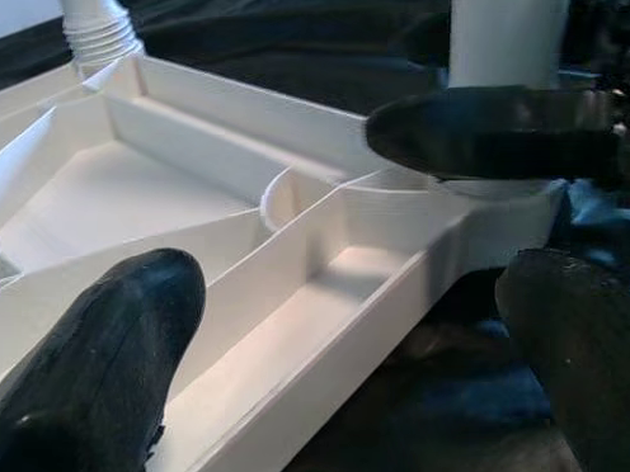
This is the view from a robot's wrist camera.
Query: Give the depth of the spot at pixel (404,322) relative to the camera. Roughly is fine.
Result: 18 cm, roughly.
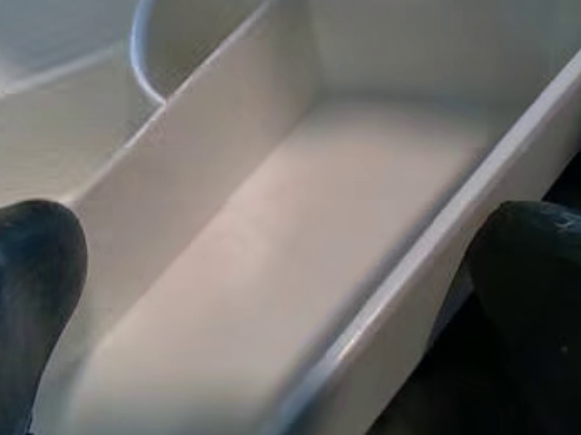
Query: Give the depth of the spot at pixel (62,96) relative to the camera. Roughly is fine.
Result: 14 cm, roughly.
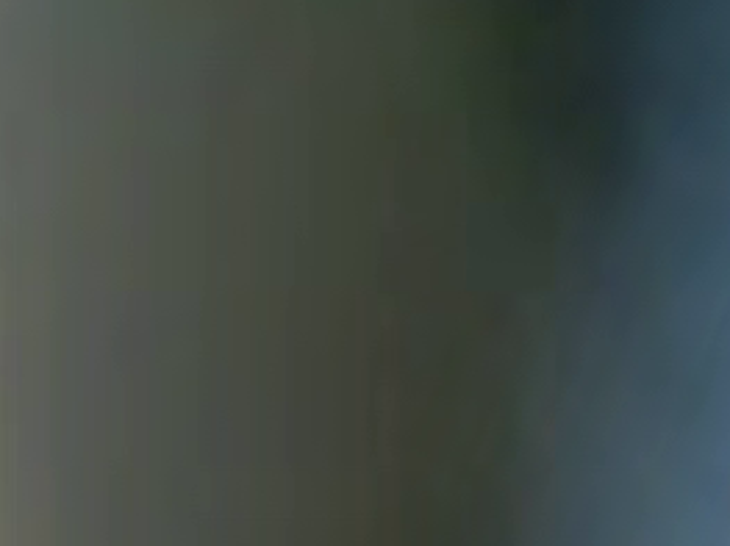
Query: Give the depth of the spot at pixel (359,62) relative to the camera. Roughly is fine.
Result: 4 cm, roughly.
